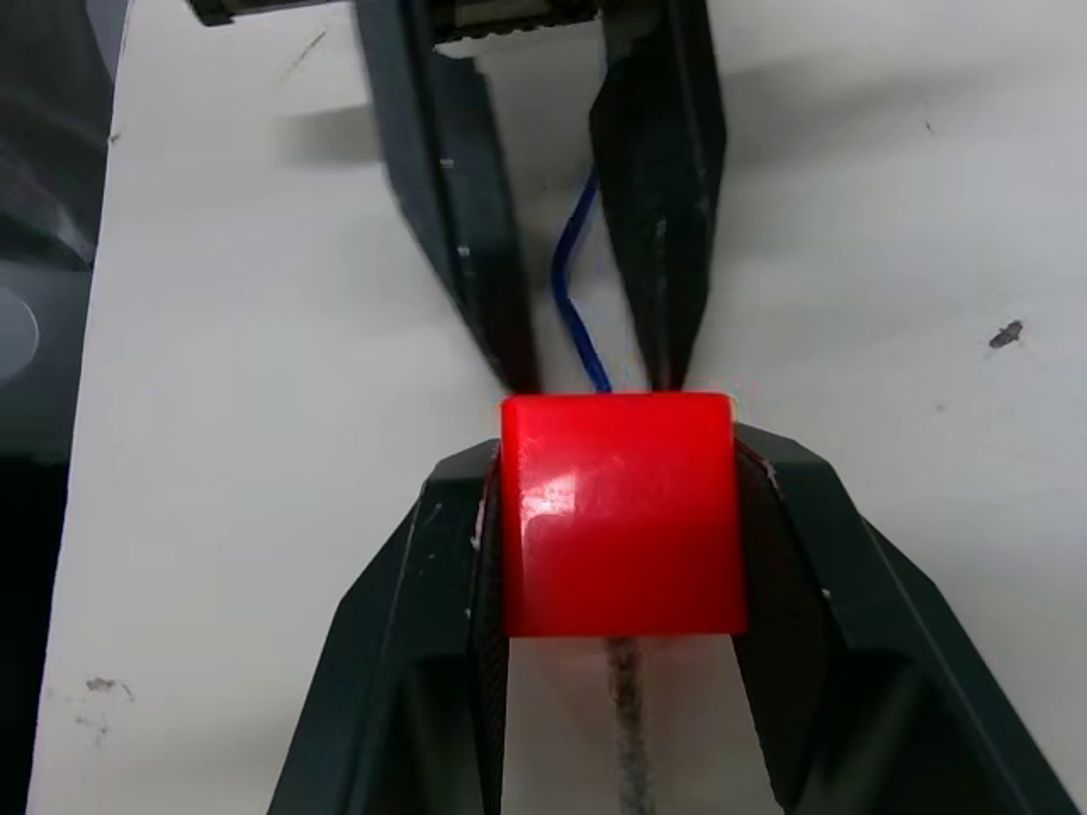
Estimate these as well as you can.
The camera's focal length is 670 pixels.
<question>Not the length, the width: how wide is the red block? Tell me briefly.</question>
<answer>About 3 cm, judging by the image.</answer>
<question>What's the distance from my viewpoint to the red block? Tell me briefly.</question>
<answer>8 cm from the camera.</answer>
